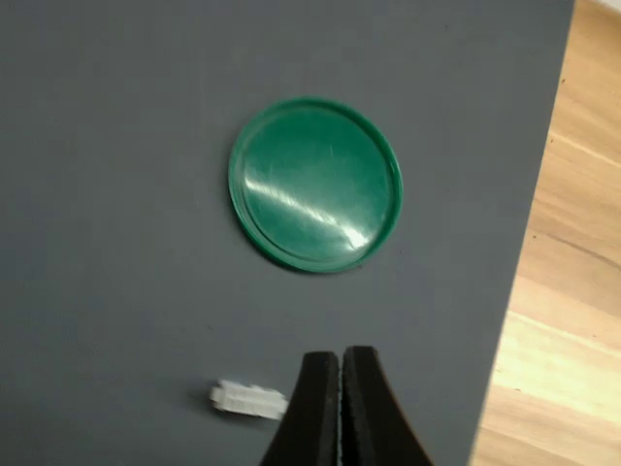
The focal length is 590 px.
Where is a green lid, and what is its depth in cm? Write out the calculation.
Position in the image: (316, 184)
Edge pixels: (228, 186), (402, 186)
Size in pixels = 402 - 228 = 174 px
Actual size: about 8.7 cm
Depth = focal length * actual size / size in pixels = 590 * 8.7 / 174 = 29.5 cm
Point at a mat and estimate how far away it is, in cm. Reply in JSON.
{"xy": [116, 194], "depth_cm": 26.1}
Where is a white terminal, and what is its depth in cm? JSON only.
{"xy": [247, 400], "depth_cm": 24.0}
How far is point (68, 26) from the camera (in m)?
0.272
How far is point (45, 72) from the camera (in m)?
0.265
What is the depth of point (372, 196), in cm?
29.0
